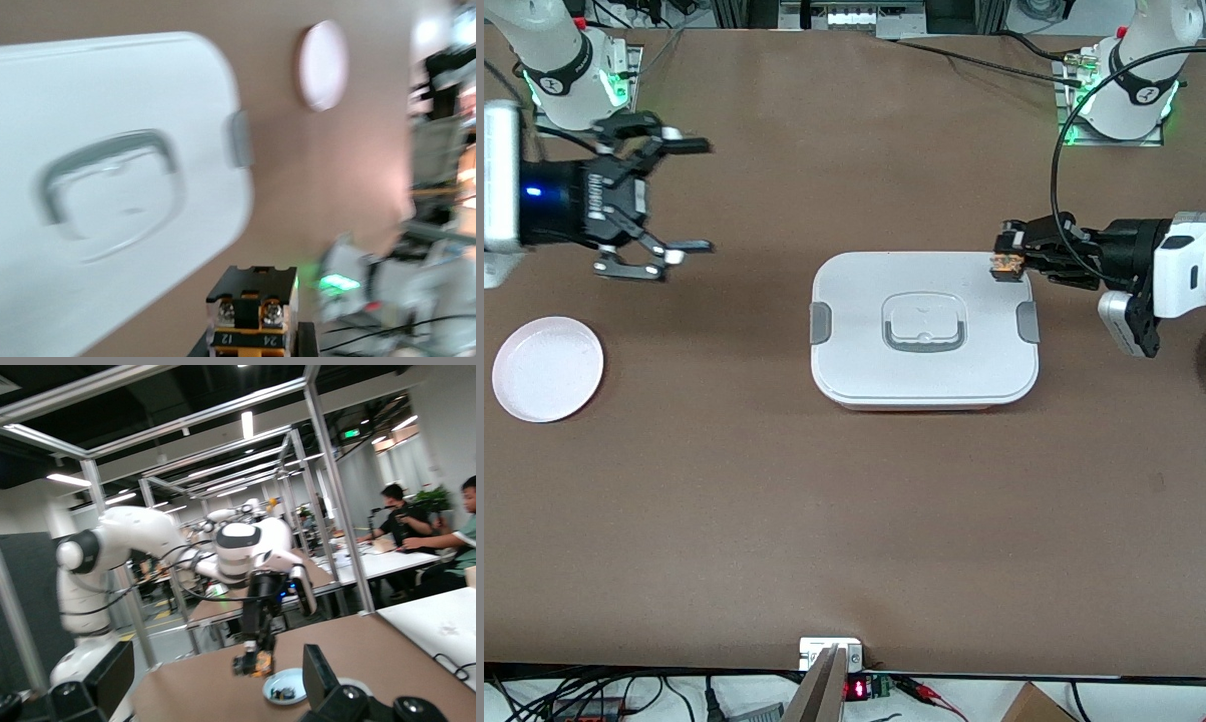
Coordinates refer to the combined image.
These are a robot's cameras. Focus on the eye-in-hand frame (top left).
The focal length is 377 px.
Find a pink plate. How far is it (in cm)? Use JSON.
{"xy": [321, 63], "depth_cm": 84.1}
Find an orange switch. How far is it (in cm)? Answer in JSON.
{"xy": [251, 330], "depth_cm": 12.9}
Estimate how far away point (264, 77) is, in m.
0.696
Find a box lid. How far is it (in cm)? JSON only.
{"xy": [96, 198], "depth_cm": 30.8}
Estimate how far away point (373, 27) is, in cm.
106.8
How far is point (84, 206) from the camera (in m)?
0.300
